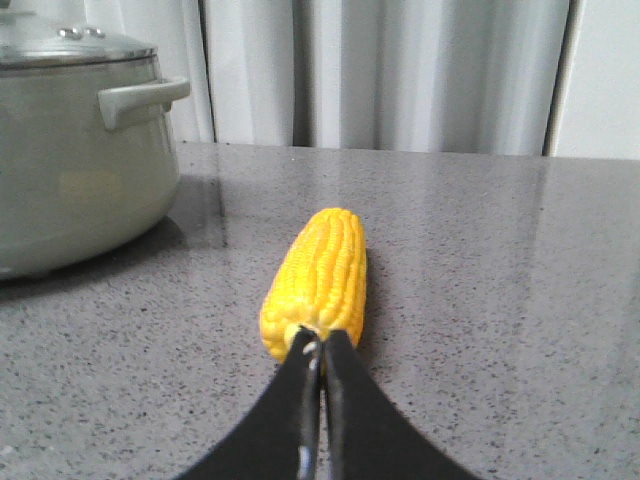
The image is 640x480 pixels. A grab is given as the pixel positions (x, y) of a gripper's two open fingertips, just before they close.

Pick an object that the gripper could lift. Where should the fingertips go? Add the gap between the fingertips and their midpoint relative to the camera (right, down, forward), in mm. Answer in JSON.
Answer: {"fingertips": [[274, 278], [383, 286]], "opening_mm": 67, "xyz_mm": [2, 32, 296]}

